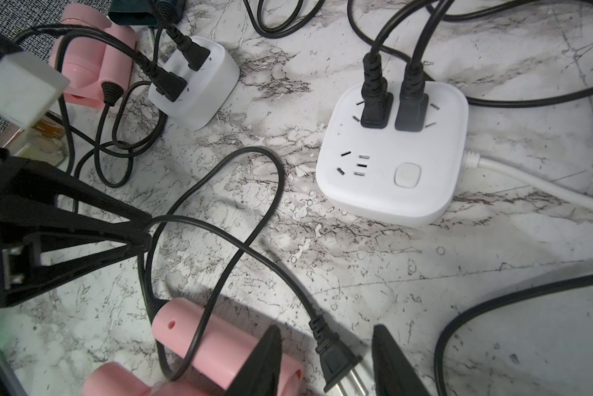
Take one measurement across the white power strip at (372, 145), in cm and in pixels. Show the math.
Physical size ≈ 9.8 cm
Edges: (324, 137), (461, 160)
Size in pixels = √((461 − 324)² + (160 − 137)²) = 139 px
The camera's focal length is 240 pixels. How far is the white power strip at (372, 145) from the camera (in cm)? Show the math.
Depth = focal length × physical size ÷ size in pixels = 240 × 9.8 ÷ 139 = 16.9 cm
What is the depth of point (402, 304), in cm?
16.3
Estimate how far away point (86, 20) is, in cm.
38.7
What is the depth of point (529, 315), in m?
0.140
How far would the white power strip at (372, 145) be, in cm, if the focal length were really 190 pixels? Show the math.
Depth = focal length × physical size ÷ size in pixels = 190 × 9.8 ÷ 139 = 13.4 cm
